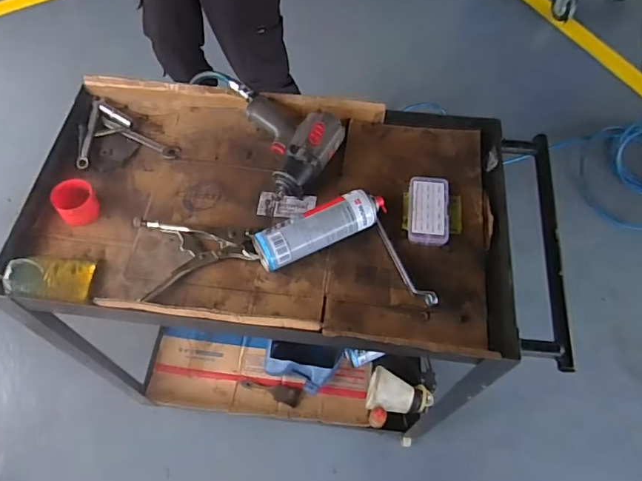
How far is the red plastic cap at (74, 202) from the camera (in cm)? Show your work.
Edge pixels: (49, 202), (99, 202)
Physical size across the line of sight ~ 8.5 cm
Apparent size = 99 - 49 = 50 px
Focal length ~ 490 px
Depth = focal length * physical size / apparent size = 490 * 8.5 / 50 = 83.3 cm
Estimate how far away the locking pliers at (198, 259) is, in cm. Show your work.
Edge pixels: (139, 301), (251, 234)
Physical size across the line of sight ~ 21.5 cm
Apparent size = sqrt((251 - 139)**2 + (301 - 234)**2) = 131 px
Depth = focal length * physical size / apparent size = 490 * 21.5 / 131 = 80.4 cm
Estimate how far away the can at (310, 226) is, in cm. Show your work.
Edge pixels: (257, 255), (383, 201)
Physical size across the line of sight ~ 22.2 cm
Apparent size = sqrt((383 - 257)**2 + (255 - 201)**2) = 137 px
Depth = focal length * physical size / apparent size = 490 * 22.2 / 137 = 79.4 cm
